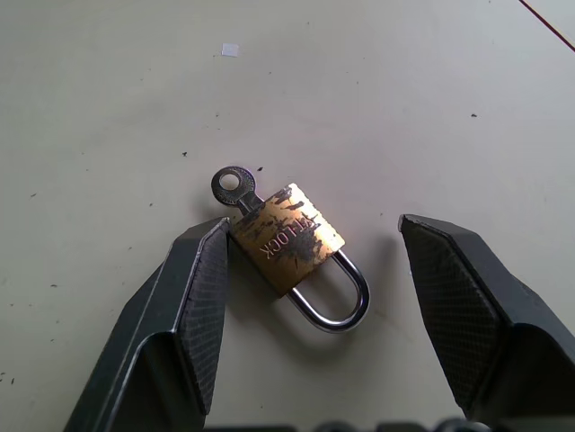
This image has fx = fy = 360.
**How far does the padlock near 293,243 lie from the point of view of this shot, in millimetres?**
94 millimetres

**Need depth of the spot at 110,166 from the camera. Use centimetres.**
11.2 centimetres

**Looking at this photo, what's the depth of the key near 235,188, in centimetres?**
10.0 centimetres

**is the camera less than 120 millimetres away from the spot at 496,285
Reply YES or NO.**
YES

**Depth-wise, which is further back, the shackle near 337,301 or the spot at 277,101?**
the spot at 277,101

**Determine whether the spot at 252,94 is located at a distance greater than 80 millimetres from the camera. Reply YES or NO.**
YES

